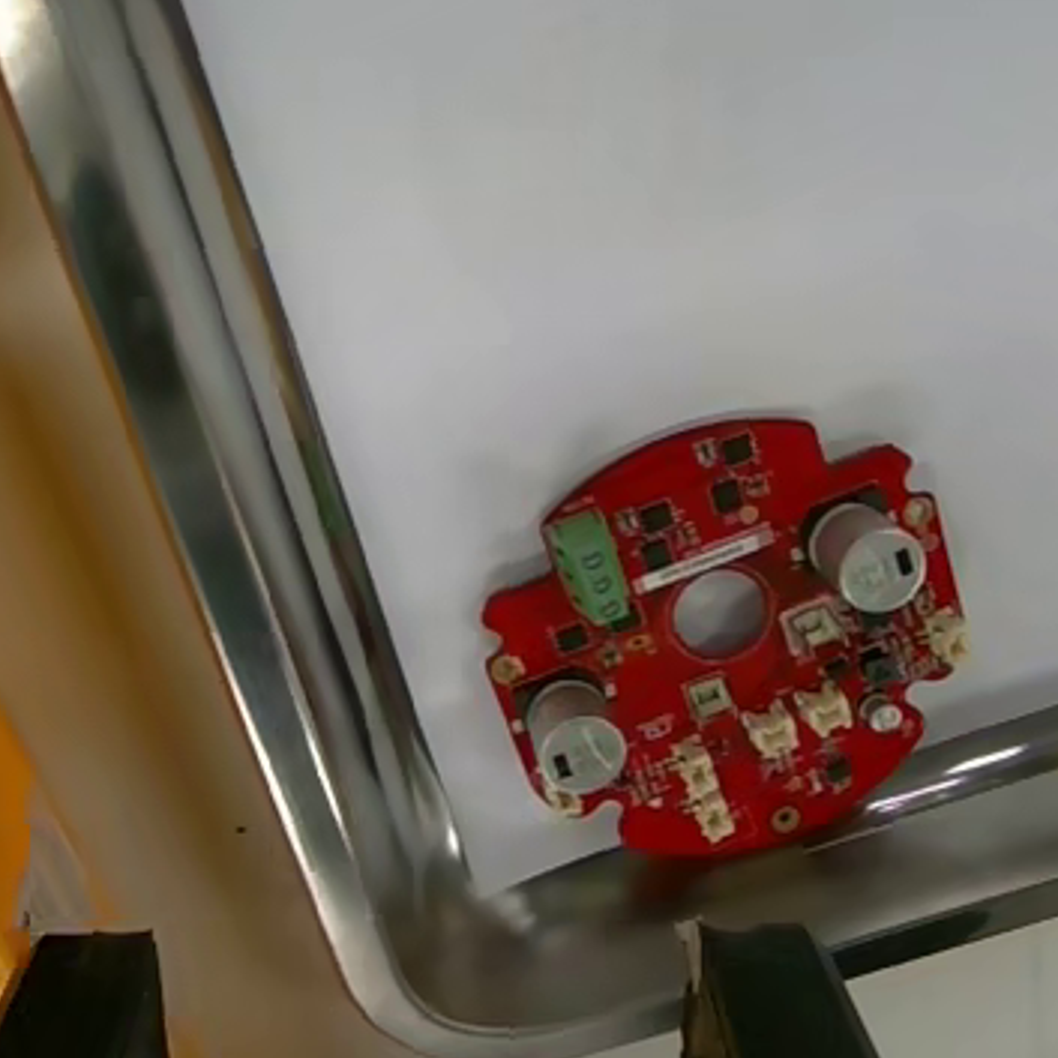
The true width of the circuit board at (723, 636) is 9.2 cm.
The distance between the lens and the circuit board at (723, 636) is 22.9 cm.
